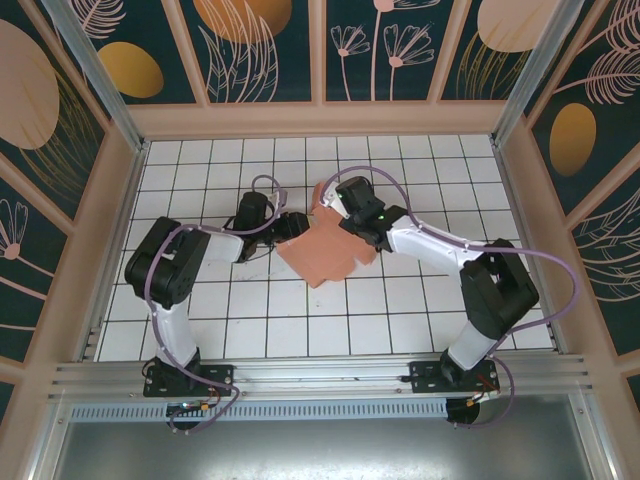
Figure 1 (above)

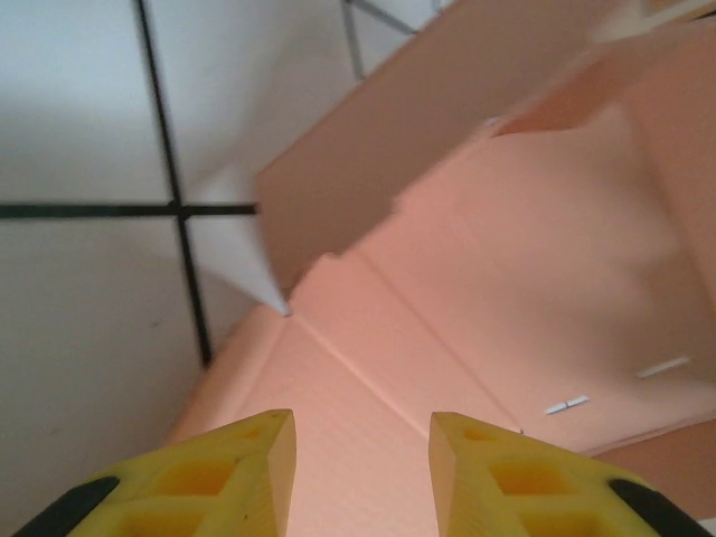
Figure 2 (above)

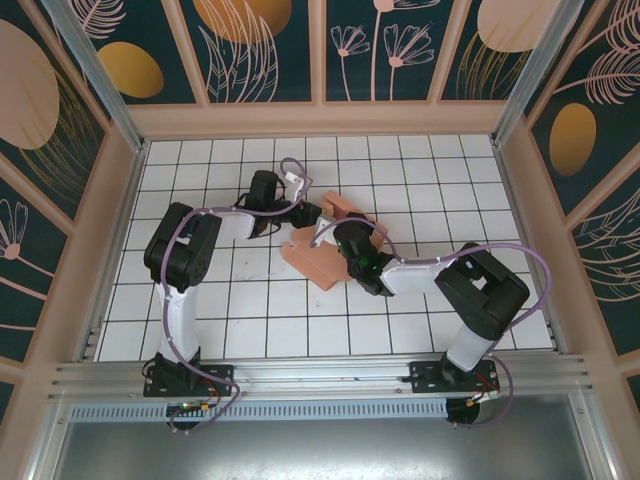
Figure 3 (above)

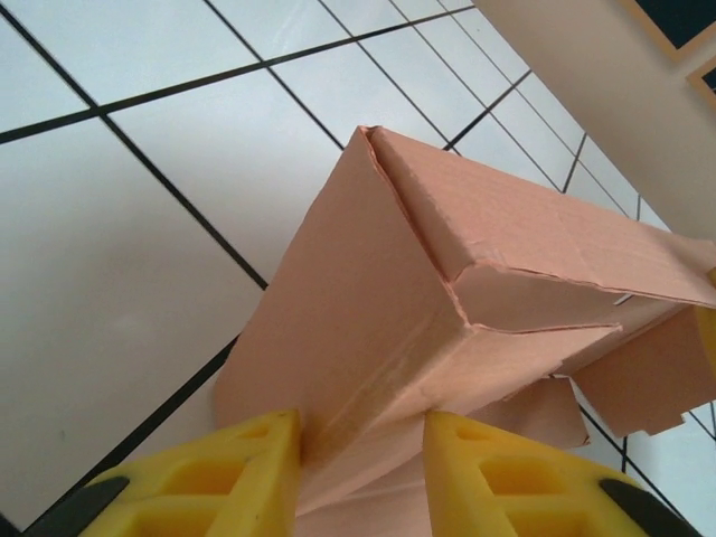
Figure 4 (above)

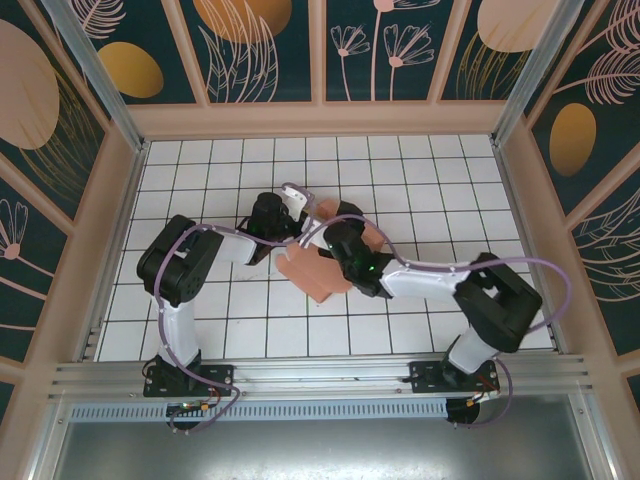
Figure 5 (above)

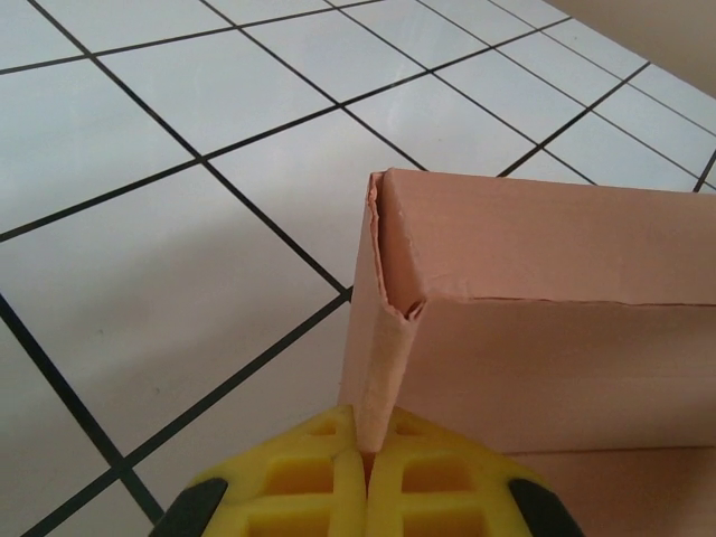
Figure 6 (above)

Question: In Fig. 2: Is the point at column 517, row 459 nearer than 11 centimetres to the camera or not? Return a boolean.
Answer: true

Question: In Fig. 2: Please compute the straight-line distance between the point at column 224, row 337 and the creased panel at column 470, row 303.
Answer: 10.5 centimetres

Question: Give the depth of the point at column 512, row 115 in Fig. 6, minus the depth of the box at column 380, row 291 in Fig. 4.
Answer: 25.2 centimetres

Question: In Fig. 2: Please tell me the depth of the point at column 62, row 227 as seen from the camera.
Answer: 9.8 centimetres

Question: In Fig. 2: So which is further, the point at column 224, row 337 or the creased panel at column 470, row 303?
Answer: the creased panel at column 470, row 303

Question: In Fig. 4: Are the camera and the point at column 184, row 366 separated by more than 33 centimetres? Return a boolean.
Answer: false

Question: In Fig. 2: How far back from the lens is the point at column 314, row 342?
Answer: 15.1 centimetres

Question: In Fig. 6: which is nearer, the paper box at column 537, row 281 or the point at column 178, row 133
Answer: the paper box at column 537, row 281

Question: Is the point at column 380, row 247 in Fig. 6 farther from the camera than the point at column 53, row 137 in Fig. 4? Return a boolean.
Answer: false

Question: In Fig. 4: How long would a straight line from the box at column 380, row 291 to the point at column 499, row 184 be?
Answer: 3.6 centimetres

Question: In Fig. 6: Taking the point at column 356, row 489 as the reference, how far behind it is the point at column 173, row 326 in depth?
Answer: 9.9 centimetres

